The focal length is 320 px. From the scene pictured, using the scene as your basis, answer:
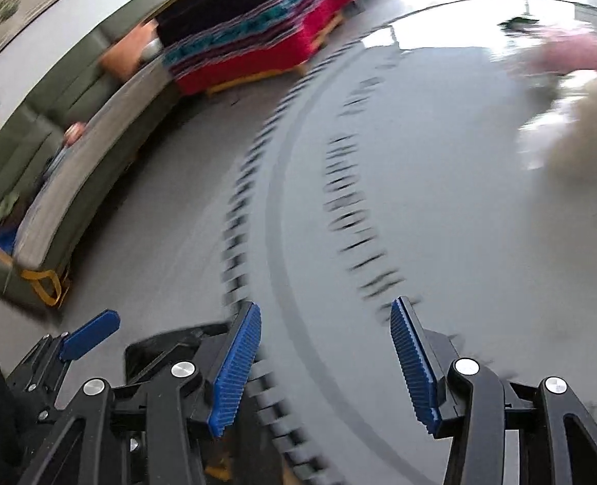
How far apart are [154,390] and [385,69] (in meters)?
0.417

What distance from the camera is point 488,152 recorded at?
0.225 meters

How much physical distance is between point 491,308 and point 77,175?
66.03 inches

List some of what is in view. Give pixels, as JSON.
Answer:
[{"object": "bin", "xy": [162, 353]}]

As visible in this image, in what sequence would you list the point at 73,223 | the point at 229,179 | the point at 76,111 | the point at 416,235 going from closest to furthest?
the point at 416,235
the point at 229,179
the point at 73,223
the point at 76,111

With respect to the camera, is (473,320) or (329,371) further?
(329,371)

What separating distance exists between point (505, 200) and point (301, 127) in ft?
0.808

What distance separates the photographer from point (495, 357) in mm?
151

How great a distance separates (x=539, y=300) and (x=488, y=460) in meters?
0.157

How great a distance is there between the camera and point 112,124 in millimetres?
1353

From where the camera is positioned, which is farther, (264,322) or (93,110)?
(93,110)

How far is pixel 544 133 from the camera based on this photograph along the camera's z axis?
0.191 meters

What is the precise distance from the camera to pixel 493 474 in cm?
4.0

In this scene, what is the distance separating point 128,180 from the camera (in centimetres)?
168.9

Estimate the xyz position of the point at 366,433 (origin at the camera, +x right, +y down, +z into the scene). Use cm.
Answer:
(3.8, 11.6, 16.4)

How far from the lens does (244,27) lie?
3.796 ft

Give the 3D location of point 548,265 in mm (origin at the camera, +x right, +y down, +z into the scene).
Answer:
(162, 17, 159)

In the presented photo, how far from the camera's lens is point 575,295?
0.140 metres
